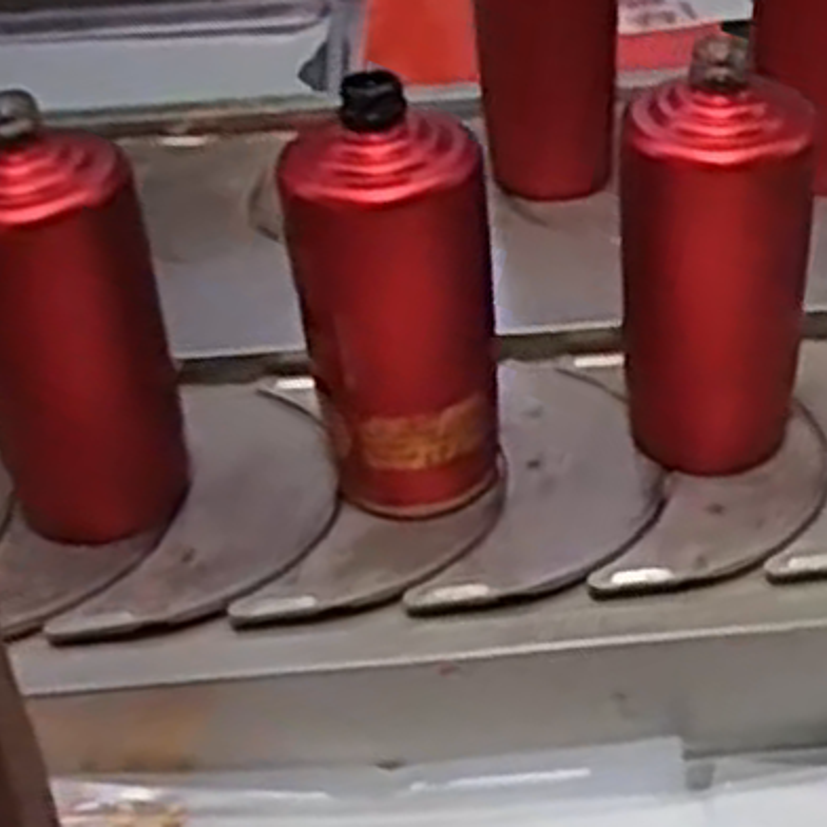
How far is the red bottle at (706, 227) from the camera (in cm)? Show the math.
Opposite edges: (720, 33), (706, 475)
Real span ≈ 19.5 cm
Span in the image = √((720 - 706)² + (475 - 33)²) = 442 px
Focal length ≈ 1570 px
Distance = focal length × real span / span in the image = 1570 × 19.5 / 442 = 69.3 cm
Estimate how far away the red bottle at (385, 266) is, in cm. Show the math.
Opposite edges: (371, 69), (410, 517)
Real span ≈ 19.2 cm
Span in the image = √((410 - 371)² + (517 - 69)²) = 450 px
Distance = focal length × real span / span in the image = 1570 × 19.2 / 450 = 67.0 cm
